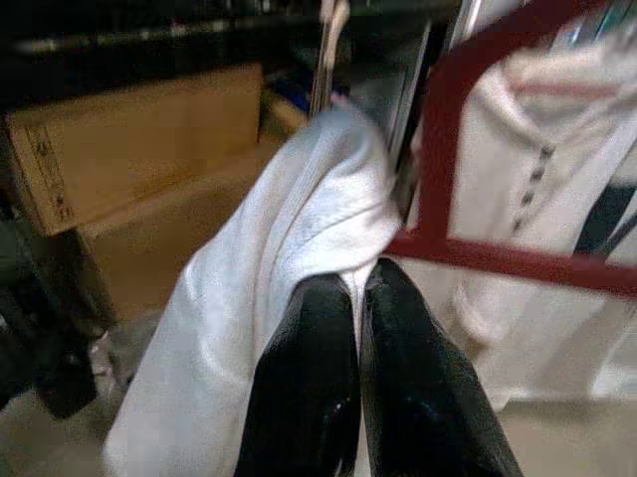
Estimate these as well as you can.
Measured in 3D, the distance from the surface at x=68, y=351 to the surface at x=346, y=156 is 101.1 cm.
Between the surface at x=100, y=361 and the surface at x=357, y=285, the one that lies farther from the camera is the surface at x=100, y=361.
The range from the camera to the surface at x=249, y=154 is 93.7 cm.
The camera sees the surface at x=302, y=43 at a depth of 87.1 cm.
